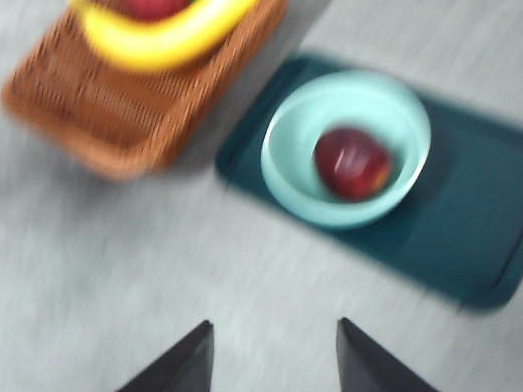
Input: For the plum at (350,162), what's the left/right correction for the gripper?
Output: Right 0.058 m
Input: Which way to the bowl at (289,170) from the tool tip, left or right?
Output: Right
Input: How much approach distance remains between the fingertips and the bowl at (289,170)?
Output: About 0.251 m
